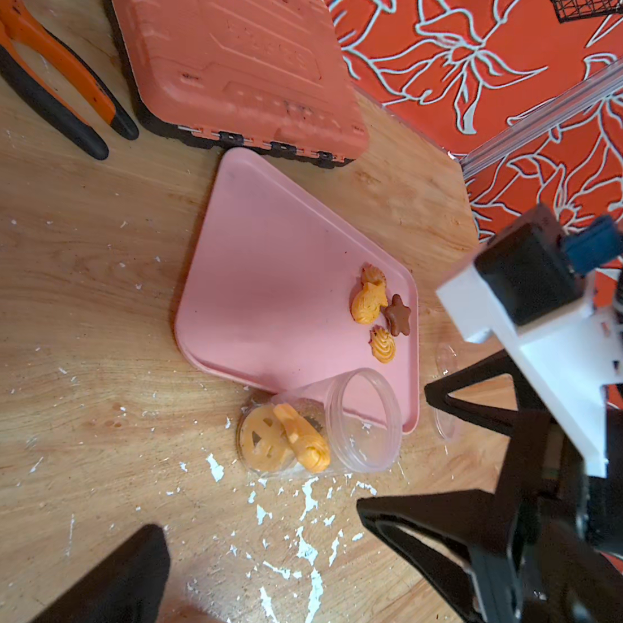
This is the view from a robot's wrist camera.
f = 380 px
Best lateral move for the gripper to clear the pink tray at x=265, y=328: right.
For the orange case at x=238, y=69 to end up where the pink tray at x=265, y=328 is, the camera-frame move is 0.8 inches right, 8.6 inches down and 0.6 inches forward.
